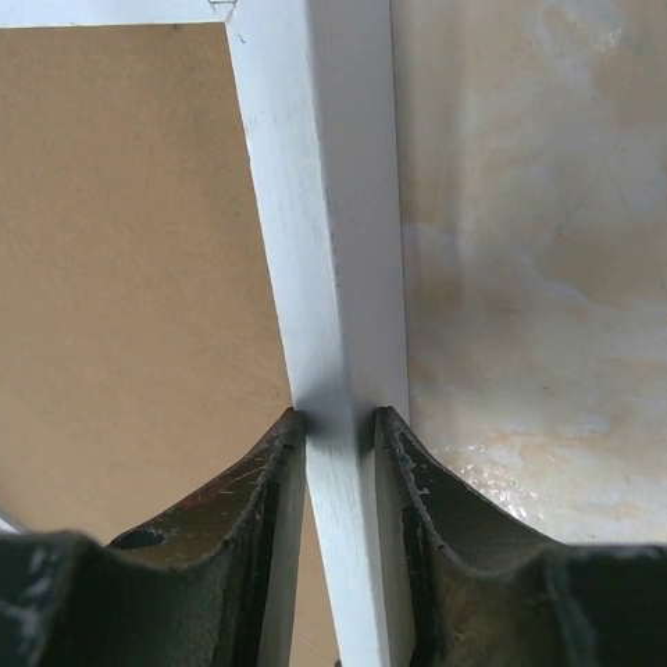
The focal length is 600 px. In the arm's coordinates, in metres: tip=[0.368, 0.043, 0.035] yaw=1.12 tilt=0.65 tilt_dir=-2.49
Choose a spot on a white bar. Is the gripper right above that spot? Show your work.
White bar: at (311, 45)
Spot straight below the gripper: (338, 420)
Error right in the image: about -0.002 m
Error up in the image: about 0.085 m
Image right, in the arm's axes = (cos(yaw), sin(yaw)) = (cos(1.12), sin(1.12)) = (0.436, 0.900)
Image up, in the arm's axes = (-sin(yaw), cos(yaw)) = (-0.900, 0.436)
Move = error right * image right + error up * image up = -0.002 * (0.436, 0.900) + 0.085 * (-0.900, 0.436) = (-0.077, 0.035) m
Target = tip + move = (0.368, 0.043) + (-0.077, 0.035) = (0.291, 0.078) m
Length of the move = sqrt((-0.077)^2 + 0.035^2) = 0.085 m
Lined up (within 0.02 m)? 0.085 >= 0.02, so no
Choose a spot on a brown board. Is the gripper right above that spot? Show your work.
Brown board: at (13, 204)
Spot straight below the gripper: (338, 420)
Error right in the image: about -0.154 m
Error up in the image: about 0.018 m
Image right, in the arm's axes = (cos(yaw), sin(yaw)) = (cos(1.12), sin(1.12)) = (0.436, 0.900)
Image up, in the arm's axes = (-sin(yaw), cos(yaw)) = (-0.900, 0.436)
Move = error right * image right + error up * image up = -0.154 * (0.436, 0.900) + 0.018 * (-0.900, 0.436) = (-0.083, -0.131) m
Target = tip + move = (0.368, 0.043) + (-0.083, -0.131) = (0.285, -0.088) m
Length of the move = sqrt((-0.083)^2 + (-0.131)^2) = 0.155 m
Lined up (within 0.02 m)? 0.155 >= 0.02, so no
